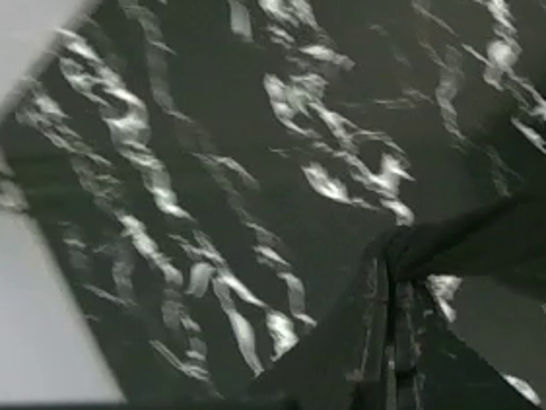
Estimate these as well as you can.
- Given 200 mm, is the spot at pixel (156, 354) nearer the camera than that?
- no
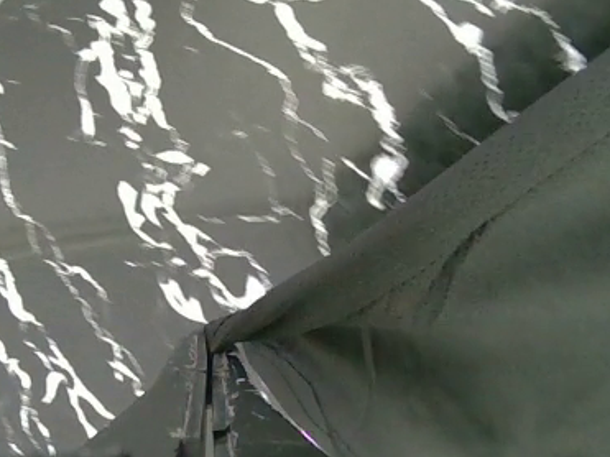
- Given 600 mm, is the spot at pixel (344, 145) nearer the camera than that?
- yes
